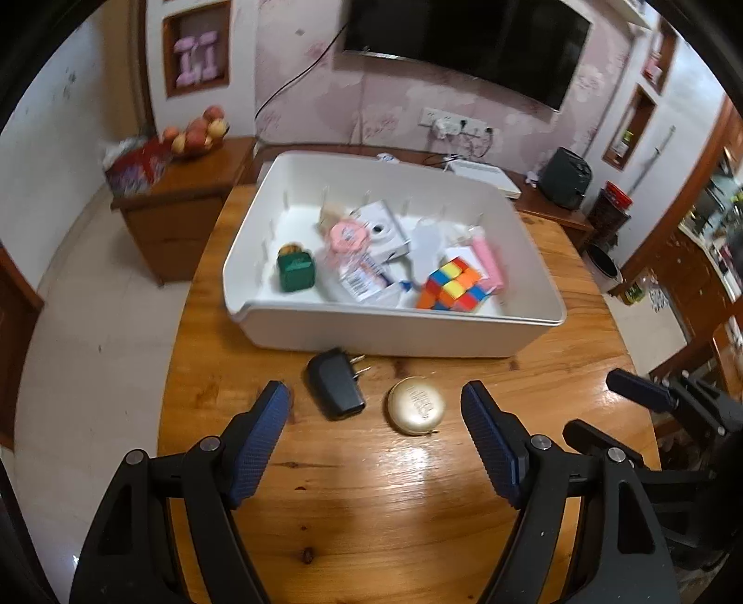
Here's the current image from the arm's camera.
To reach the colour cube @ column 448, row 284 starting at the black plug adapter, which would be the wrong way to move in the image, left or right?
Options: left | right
left
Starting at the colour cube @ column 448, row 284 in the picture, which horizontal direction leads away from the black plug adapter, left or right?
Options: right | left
right
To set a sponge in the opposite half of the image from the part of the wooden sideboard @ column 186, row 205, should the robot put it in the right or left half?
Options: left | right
right
